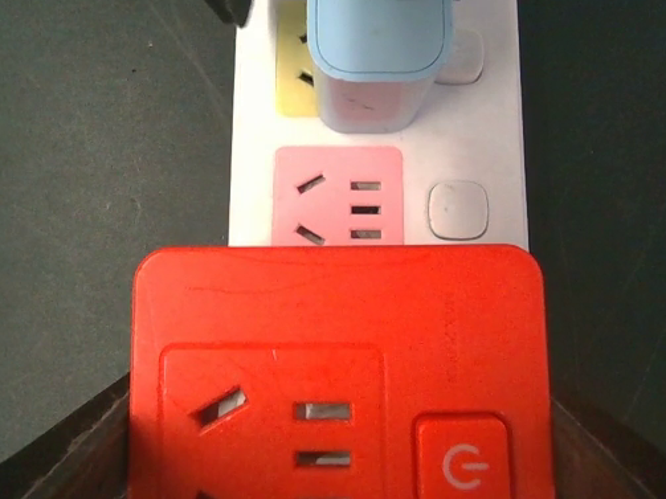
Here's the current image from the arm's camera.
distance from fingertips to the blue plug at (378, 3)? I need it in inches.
2.8 inches
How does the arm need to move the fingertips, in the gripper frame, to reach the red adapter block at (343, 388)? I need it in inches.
0.0 inches to the right, 0.8 inches up, 0.7 inches back
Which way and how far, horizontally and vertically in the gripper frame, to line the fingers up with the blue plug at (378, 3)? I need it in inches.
0.3 inches to the right, 2.5 inches up
